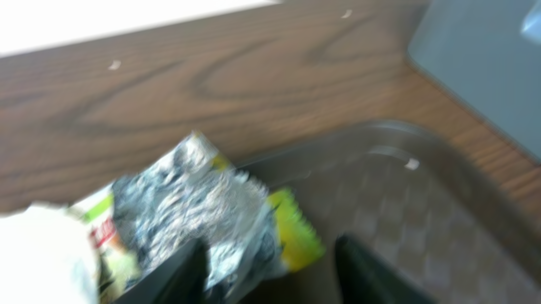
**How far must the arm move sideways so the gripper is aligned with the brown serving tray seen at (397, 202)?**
right 2.9 inches

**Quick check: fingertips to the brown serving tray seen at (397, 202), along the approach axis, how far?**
about 2.3 inches

